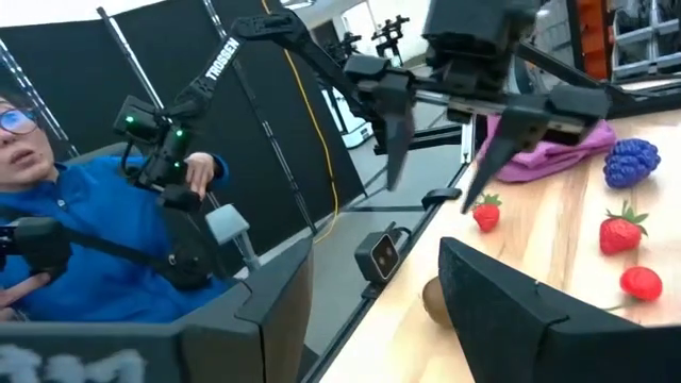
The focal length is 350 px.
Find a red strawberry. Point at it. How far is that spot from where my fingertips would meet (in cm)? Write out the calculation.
Where the fingertips would meet: pixel (375, 252), depth ≈ 10.9 cm
Red strawberry: pixel (485, 211), depth ≈ 42.9 cm
Ahead = object depth - fingertip depth = 42.9 - 10.9 = 32.0 cm
Right of the fingertips ≈ 16.9 cm
Down from the fingertips ≈ 0.3 cm
Straight-line distance = sqrt(ahead^2 + right^2 + down^2) = sqrt(32.0^2 + 16.9^2 + 0.3^2) = 36.2 cm
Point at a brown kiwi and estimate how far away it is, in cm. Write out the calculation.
Position in the image: (433, 298)
Opposite edges: (428, 282), (440, 324)
Size in the image = sqrt((440 - 428)^2 + (324 - 282)^2) = 44 px
Physical size ≈ 3.8 cm
Distance from the camera = focal length * physical size / size in the image = 350 * 3.8 / 44 = 30.2 cm
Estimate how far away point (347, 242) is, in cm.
224.8
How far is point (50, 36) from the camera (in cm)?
169.3
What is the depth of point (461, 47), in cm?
23.0
